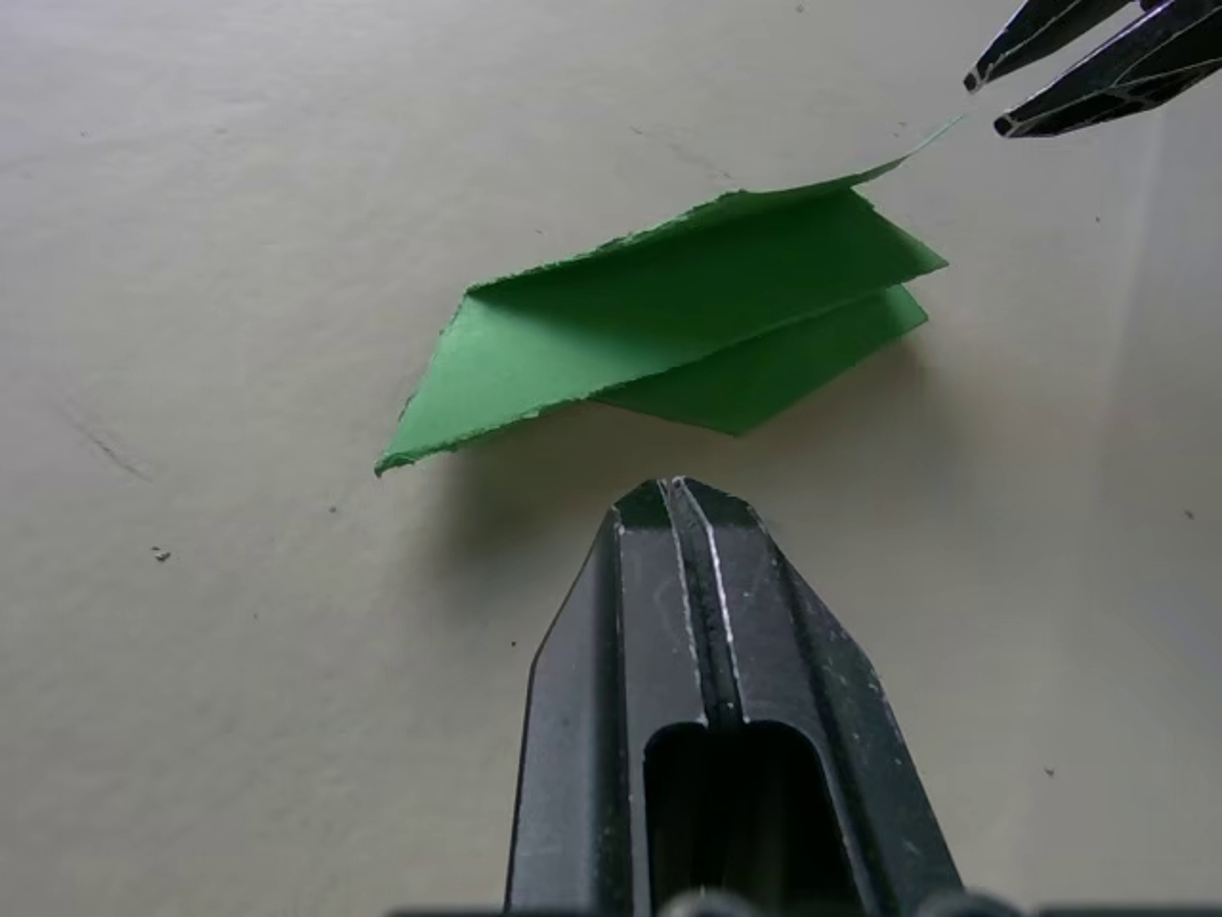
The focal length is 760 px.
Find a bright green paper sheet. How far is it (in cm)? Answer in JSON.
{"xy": [707, 319], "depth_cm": 16.2}
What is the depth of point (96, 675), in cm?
10.6
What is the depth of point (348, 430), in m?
0.139
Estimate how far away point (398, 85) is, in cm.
19.2
